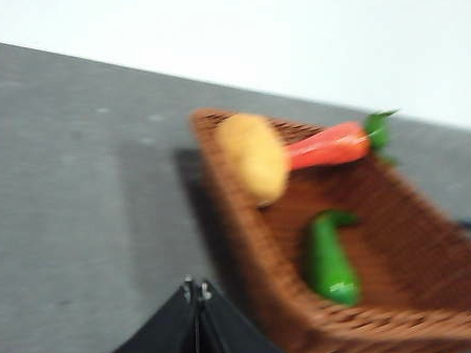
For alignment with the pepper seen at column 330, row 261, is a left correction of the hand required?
No.
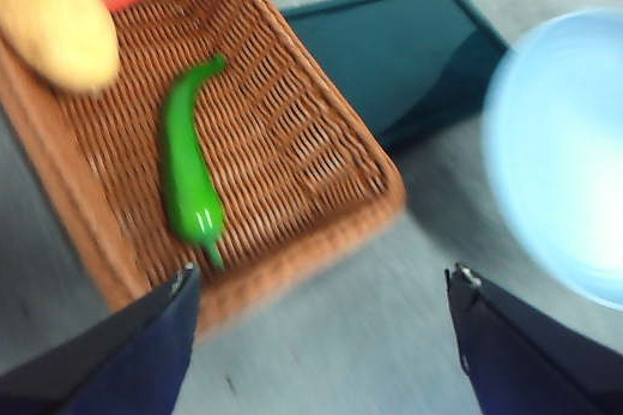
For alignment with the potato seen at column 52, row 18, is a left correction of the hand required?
Yes.
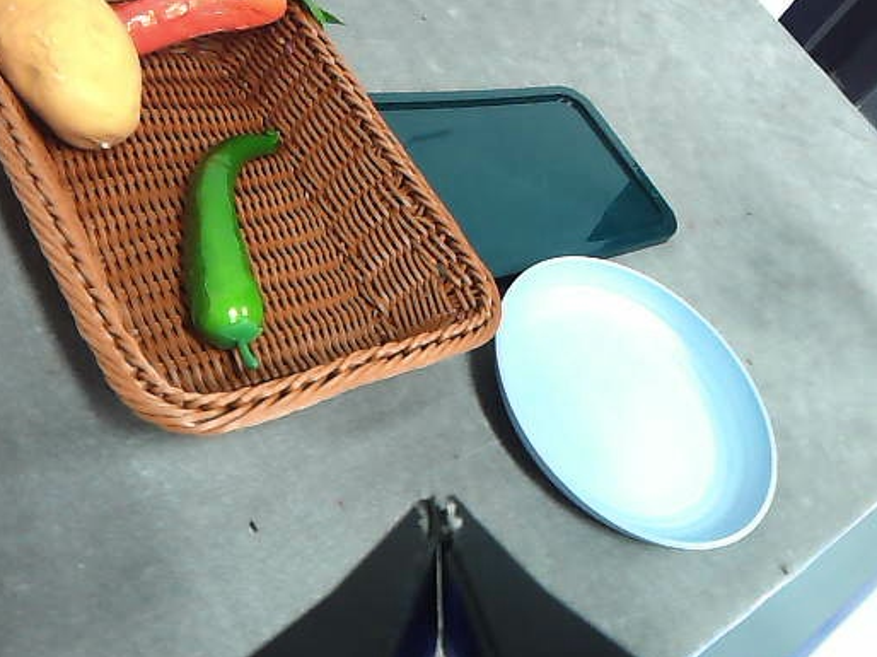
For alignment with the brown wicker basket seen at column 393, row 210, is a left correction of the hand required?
Yes.
